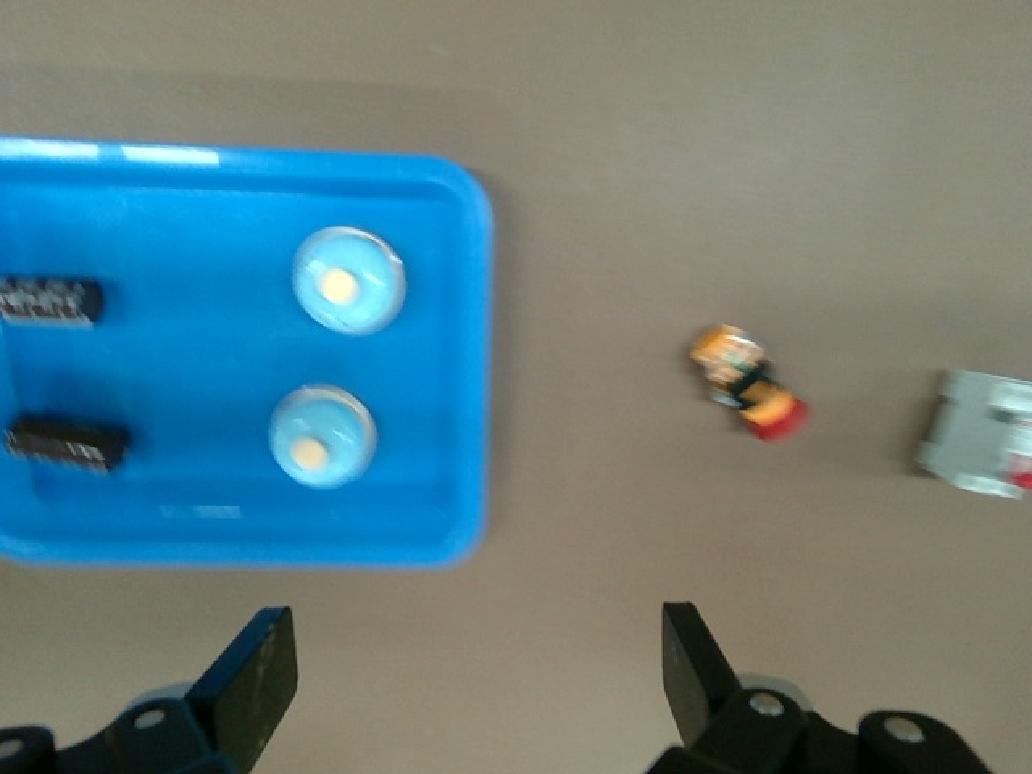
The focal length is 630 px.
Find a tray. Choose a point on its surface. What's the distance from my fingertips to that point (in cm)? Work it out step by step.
Where the fingertips would meet: at (478, 616), depth ≈ 16.4 cm
Tray: at (471, 323), depth ≈ 37.9 cm
Forward = object depth − fingertip depth = 37.9 − 16.4 = 21.5 cm
Right of the fingertips ≈ -1.8 cm
Down from the fingertips ≈ -10.0 cm
Distance = √(forward² + right² + down²) = √(21.5² + (-1.8)² + (-10.0)²) = 23.8 cm
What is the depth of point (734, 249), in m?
0.41
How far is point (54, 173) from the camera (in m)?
0.36
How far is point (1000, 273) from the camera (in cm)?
42.0
